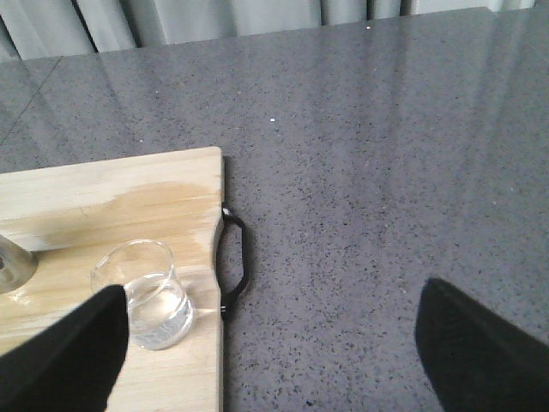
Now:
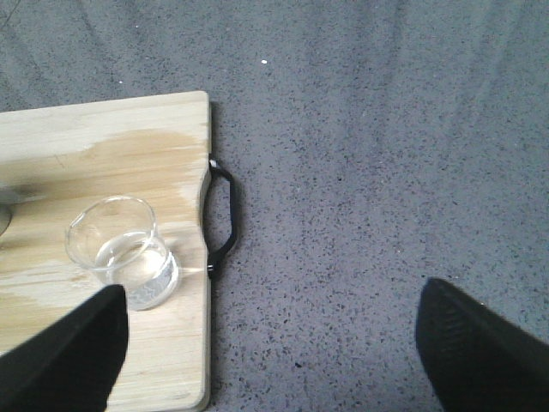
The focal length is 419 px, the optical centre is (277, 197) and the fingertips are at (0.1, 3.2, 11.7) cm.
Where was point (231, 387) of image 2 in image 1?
out of view
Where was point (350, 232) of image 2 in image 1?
[357, 273]
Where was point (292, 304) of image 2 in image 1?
[302, 343]
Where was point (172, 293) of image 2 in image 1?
[187, 333]
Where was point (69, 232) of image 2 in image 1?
[95, 273]
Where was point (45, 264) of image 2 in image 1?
[67, 308]
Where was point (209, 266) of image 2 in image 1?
[222, 307]
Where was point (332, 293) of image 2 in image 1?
[341, 332]
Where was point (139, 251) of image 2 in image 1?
[157, 292]
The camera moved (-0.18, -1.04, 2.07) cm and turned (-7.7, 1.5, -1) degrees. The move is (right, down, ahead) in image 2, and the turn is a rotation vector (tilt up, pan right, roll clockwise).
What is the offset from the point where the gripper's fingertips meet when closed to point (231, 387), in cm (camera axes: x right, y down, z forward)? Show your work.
Same point in image 1: out of view, so can't triangulate
Depth ≈ 25.0 cm
Right of the camera = (x − centre x) × depth ÷ focal length = (231 − 277) × 25.0 ÷ 419 = -2.7 cm
Down from the camera = (y − centre y) × depth ÷ focal length = (387 − 197) × 25.0 ÷ 419 = 11.3 cm
Offset = (right, down, depth) − fingertips = (-2.7, 11.3, 25.0) − (0.1, 3.2, 11.7) = (-2.8, 8.1, 13.3) cm
Is that point where the fingertips would close? no
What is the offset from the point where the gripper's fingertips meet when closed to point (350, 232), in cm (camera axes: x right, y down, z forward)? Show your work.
Same point in image 1: (357, 273)
Lens distortion: small
Without the rotation = (357, 273) rotated by (7.7, -1.5, 1) degrees = (344, 217)
Parallax in y = 217 − 232 = -15 px
Pixels from centre = 217 − 197 = 20 px
Depth = (focal length × move down − pixels from centre × move ahead) ÷ parallax = (419 × (-1.04) − 20 × 2.07) ÷ (-15) = (-435.76 − 41.4) ÷ (-15) = -477.16 ÷ (-15) = 31.8 cm
Right of the camera = (x − centre x) × depth ÷ focal length = (350 − 277) × 31.8 ÷ 419 = 5.5 cm
Down from the camera = (y − centre y) × depth ÷ focal length = (232 − 197) × 31.8 ÷ 419 = 2.7 cm
Offset = (right, down, depth) − fingertips = (5.5, 2.7, 31.8) − (0.1, 3.2, 11.7) = (5.4, -0.5, 20.1) cm
Is that point where the fingertips would close? no
